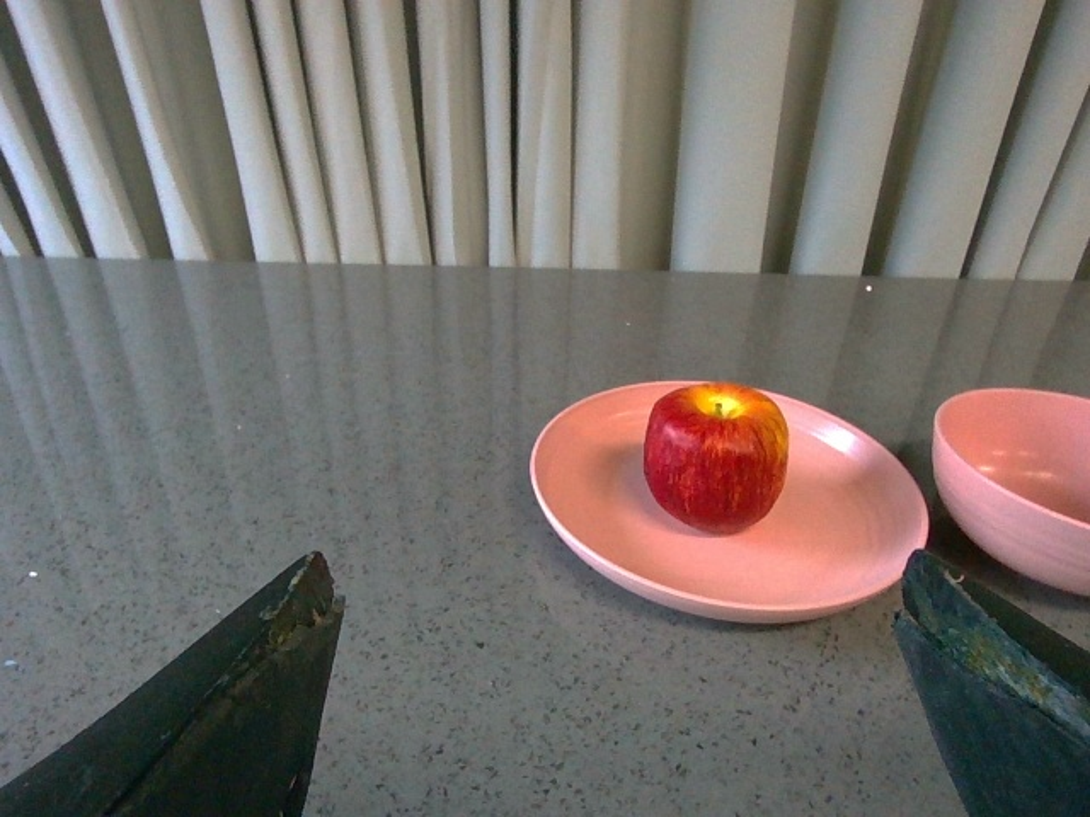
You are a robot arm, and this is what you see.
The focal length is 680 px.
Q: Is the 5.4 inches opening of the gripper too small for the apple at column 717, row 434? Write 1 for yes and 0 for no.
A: 0
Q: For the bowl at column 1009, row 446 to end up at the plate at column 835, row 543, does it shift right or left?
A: Left.
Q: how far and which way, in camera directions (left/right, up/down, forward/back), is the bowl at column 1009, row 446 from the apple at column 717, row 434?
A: Right 7.0 inches, down 0.3 inches and forward 2.7 inches.
